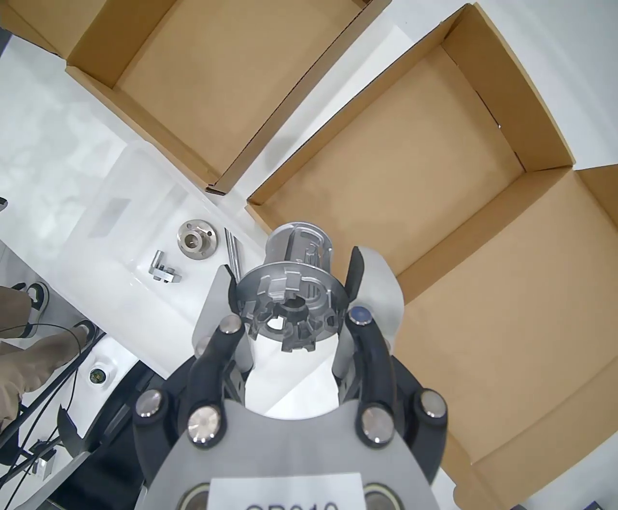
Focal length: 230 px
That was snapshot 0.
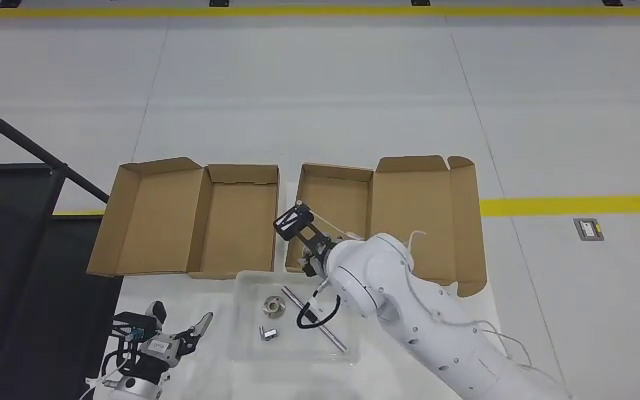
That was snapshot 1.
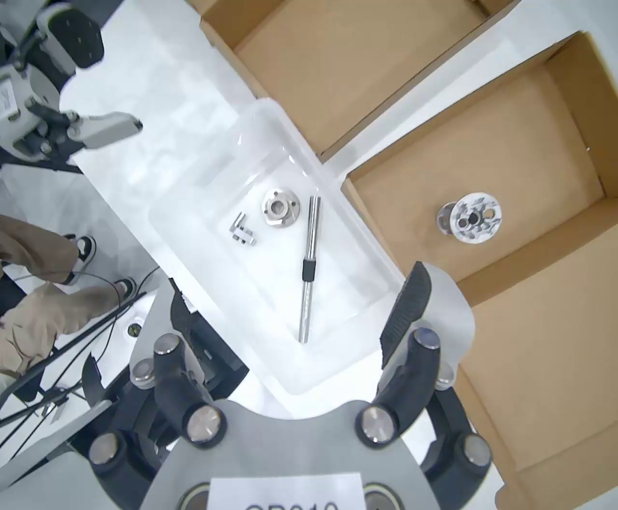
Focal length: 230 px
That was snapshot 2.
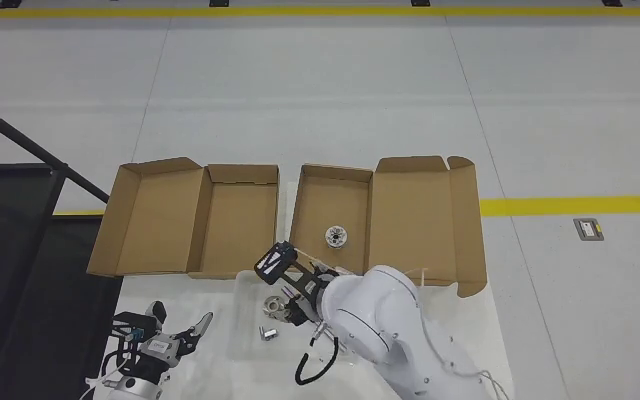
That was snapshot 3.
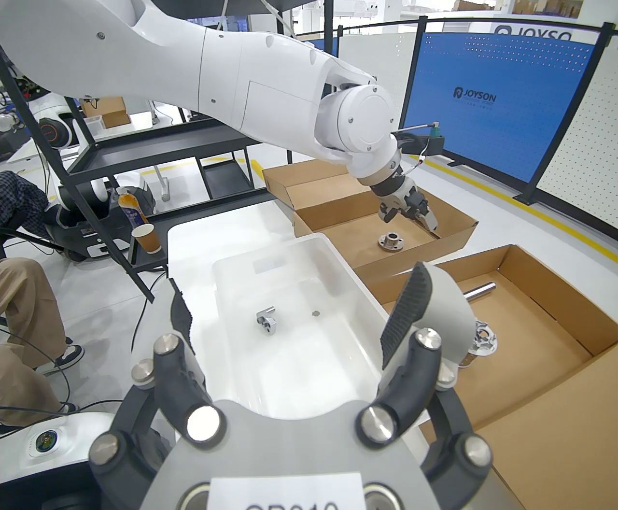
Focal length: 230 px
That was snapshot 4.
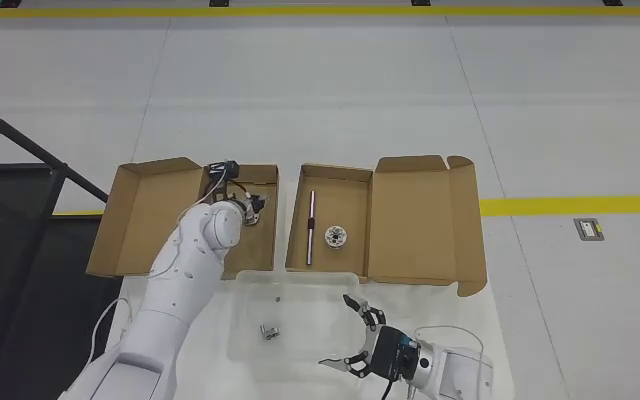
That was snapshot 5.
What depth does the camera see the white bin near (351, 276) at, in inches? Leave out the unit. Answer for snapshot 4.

12.8

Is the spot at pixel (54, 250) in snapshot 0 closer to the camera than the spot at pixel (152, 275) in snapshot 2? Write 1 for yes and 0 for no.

1

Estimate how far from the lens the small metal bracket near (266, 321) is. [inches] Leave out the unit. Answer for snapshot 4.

14.2

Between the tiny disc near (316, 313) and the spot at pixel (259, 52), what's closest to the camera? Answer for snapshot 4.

spot at pixel (259, 52)

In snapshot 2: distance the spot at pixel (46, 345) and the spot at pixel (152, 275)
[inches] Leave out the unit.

17.9

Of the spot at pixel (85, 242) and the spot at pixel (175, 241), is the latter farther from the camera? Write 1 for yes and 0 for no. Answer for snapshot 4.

0

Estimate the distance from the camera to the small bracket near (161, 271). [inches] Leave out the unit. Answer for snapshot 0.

12.7

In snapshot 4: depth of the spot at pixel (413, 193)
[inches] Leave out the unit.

15.8

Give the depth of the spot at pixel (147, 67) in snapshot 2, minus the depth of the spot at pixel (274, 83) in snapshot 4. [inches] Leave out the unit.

4.2

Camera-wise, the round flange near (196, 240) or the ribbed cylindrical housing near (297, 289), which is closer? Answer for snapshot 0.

ribbed cylindrical housing

